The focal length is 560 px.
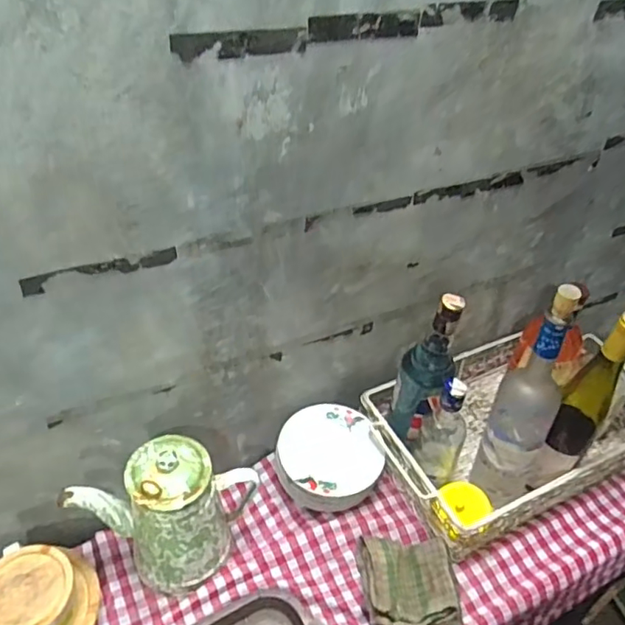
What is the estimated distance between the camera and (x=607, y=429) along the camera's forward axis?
937 mm

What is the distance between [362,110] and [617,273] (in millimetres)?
762

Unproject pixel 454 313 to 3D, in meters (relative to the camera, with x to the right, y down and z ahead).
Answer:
(0.176, 0.001, 0.689)

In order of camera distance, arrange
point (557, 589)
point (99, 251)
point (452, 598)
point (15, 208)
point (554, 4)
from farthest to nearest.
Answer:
1. point (557, 589)
2. point (452, 598)
3. point (554, 4)
4. point (99, 251)
5. point (15, 208)

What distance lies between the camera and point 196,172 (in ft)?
1.75

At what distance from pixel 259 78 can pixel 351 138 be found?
0.13m

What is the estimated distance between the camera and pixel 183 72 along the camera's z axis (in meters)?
0.47

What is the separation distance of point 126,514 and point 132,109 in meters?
0.47

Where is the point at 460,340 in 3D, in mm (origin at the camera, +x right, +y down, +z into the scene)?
(250, 47, 943)

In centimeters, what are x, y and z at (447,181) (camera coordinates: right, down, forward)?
(16.9, -16.4, 69.8)

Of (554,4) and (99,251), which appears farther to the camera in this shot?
(554,4)

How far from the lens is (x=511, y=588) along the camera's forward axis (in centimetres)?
73.0

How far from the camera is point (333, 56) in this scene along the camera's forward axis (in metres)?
0.52

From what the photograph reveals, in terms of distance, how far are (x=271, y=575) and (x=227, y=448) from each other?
0.19 m

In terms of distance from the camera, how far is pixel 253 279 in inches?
25.58

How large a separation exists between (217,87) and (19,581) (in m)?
0.58

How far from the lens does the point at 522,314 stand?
38.47 inches

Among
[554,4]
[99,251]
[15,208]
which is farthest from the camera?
[554,4]

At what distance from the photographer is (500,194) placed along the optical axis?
0.77 metres

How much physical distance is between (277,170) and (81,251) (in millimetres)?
209

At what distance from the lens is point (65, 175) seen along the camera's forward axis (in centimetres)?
47.8

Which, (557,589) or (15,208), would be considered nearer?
(15,208)

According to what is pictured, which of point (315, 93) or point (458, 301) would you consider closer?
point (315, 93)
